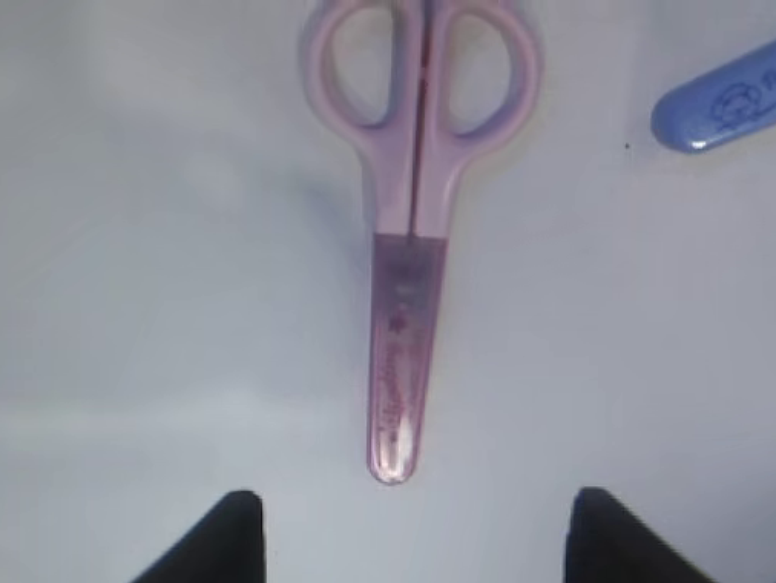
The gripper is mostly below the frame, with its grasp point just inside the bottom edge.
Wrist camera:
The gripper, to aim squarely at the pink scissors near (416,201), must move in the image up.
